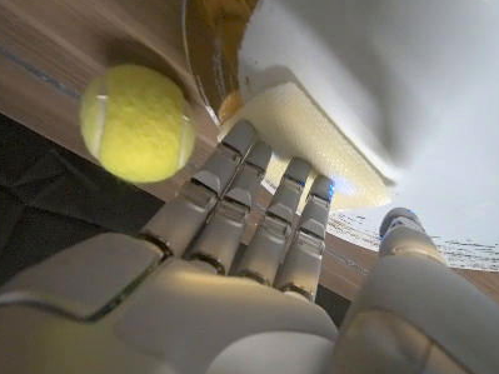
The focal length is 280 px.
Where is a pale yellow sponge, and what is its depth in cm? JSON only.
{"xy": [317, 133], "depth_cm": 12.9}
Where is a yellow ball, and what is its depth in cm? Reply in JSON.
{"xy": [136, 123], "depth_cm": 14.0}
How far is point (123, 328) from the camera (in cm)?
5.6
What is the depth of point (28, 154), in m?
0.435
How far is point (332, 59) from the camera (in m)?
0.111
